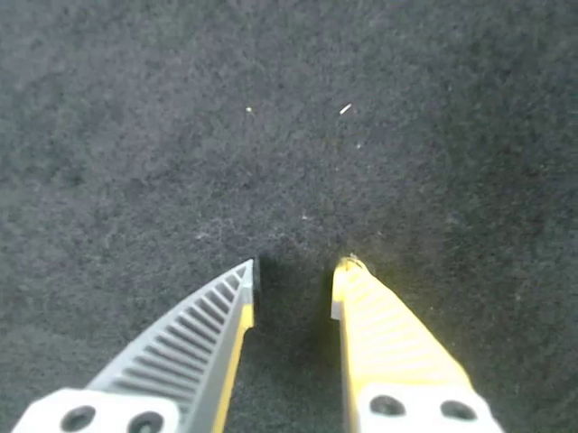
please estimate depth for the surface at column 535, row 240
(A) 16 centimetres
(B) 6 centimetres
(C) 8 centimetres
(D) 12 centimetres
D
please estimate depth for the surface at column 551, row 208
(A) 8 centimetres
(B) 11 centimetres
B
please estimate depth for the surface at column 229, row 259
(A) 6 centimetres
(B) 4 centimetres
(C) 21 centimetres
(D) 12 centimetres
D
